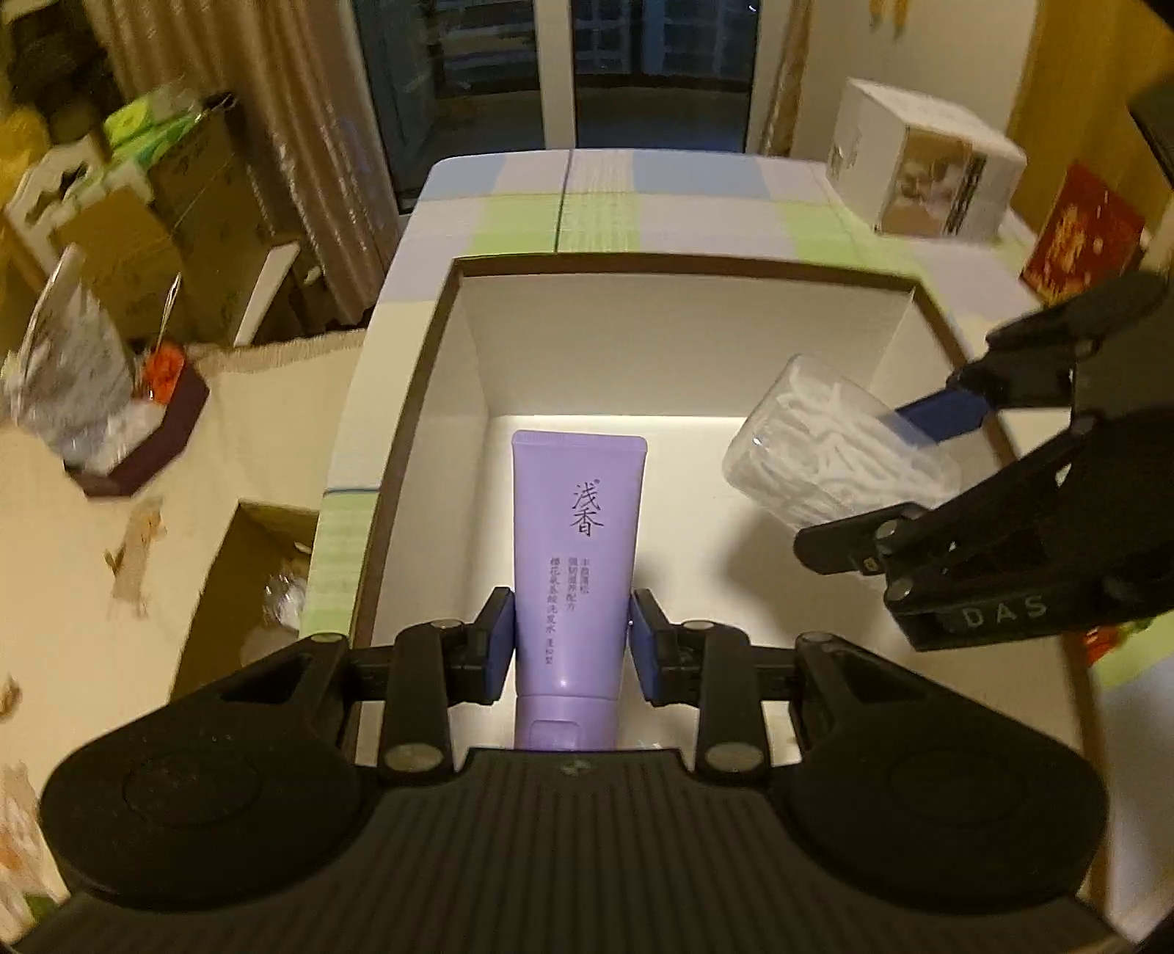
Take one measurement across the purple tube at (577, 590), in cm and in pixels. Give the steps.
Actual span: about 2.9 cm
Edges: (515, 590), (629, 590)
Span in pixels = 629 - 515 = 114 px
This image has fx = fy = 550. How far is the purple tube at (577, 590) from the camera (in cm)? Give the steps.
Depth = focal length * actual span / span in pixels = 550 * 2.9 / 114 = 14.0 cm
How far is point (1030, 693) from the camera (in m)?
0.146
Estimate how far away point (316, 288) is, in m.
1.149
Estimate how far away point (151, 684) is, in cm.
45.2
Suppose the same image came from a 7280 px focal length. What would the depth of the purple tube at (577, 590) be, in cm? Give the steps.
Depth = focal length * actual span / span in pixels = 7280 * 2.9 / 114 = 185.2 cm
